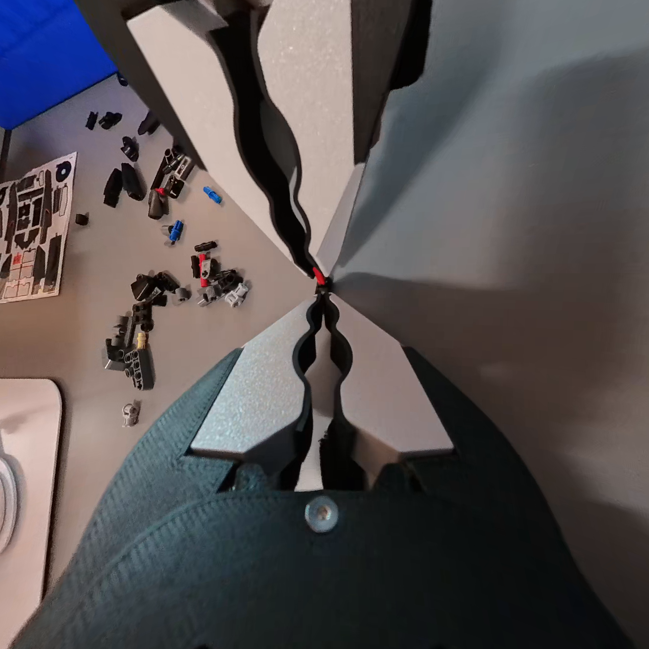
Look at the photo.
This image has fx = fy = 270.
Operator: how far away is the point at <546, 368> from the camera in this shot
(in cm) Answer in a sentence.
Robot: The depth is 11.6 cm.
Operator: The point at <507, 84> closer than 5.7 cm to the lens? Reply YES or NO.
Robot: NO.
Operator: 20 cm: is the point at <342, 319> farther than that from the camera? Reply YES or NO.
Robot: NO.
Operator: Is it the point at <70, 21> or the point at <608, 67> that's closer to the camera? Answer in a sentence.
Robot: That's the point at <608, 67>.
